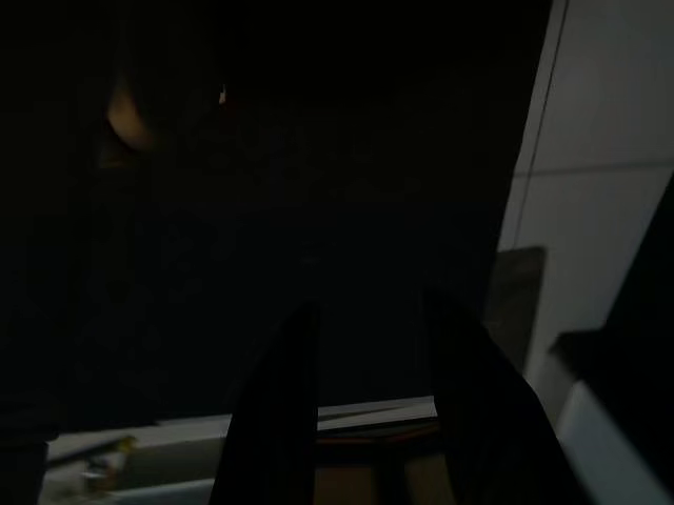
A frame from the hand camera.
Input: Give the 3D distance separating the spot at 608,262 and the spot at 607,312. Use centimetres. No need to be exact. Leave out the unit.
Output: 14
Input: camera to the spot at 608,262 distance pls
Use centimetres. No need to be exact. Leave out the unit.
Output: 87
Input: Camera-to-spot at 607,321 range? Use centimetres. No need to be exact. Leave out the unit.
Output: 94
